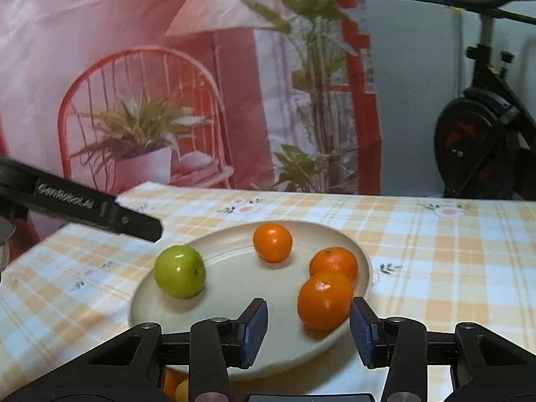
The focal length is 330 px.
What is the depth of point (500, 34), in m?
1.062
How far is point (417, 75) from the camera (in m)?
1.327
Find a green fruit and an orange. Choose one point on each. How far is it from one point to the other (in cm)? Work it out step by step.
Green fruit: pixel (178, 269), depth ~ 24.9 cm
Orange: pixel (324, 298), depth ~ 20.8 cm
Gap across the image ~ 11.6 cm
Depth gap = 24.9 - 20.8 = 4.1 cm
Total distance = sqrt(gap across the image**2 + depth gap**2) = sqrt(11.6**2 + 4.1**2) = 12.3 cm
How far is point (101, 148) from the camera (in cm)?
61.3
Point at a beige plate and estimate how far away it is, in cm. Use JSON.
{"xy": [237, 276], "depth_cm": 29.0}
